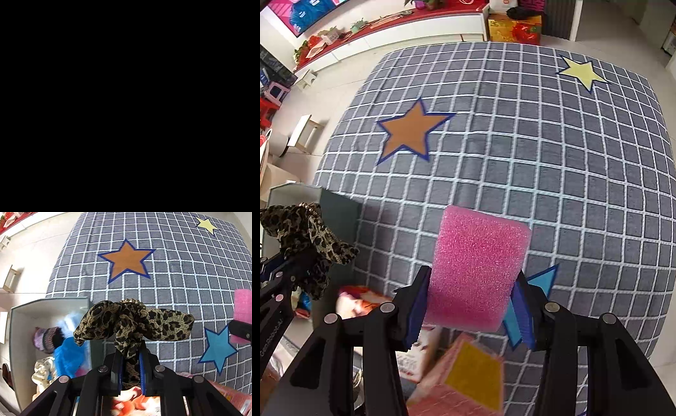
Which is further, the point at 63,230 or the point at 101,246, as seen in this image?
the point at 63,230

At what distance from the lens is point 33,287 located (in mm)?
979

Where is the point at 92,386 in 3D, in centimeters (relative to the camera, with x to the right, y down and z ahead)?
(-1.9, 4.0, 6.1)

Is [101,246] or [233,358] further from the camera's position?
[101,246]

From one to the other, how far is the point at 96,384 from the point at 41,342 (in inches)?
9.17

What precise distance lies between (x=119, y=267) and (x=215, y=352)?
0.326 metres

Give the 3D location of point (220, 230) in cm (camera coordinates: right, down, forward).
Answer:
(38.7, -34.4, 33.3)

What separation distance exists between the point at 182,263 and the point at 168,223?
0.186 metres

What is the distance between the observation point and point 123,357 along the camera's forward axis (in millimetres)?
95

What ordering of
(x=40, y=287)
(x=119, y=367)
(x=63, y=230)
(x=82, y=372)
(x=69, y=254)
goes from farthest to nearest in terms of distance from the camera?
(x=63, y=230) → (x=40, y=287) → (x=69, y=254) → (x=82, y=372) → (x=119, y=367)

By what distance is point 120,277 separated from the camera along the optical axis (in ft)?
1.022

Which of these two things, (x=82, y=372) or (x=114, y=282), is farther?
(x=114, y=282)

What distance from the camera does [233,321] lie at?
0.116 m

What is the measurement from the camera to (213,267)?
0.974ft

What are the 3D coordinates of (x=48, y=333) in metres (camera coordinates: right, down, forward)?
(-0.160, 0.042, 0.230)

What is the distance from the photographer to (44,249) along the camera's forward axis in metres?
1.084

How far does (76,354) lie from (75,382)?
142mm

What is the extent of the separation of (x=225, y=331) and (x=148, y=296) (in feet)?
0.744

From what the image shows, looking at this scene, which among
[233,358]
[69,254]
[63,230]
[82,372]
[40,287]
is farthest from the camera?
[63,230]

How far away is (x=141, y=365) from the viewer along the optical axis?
0.279 feet

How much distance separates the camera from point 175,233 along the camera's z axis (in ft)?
1.105

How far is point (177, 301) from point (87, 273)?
0.242 metres

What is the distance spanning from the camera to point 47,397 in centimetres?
5.0
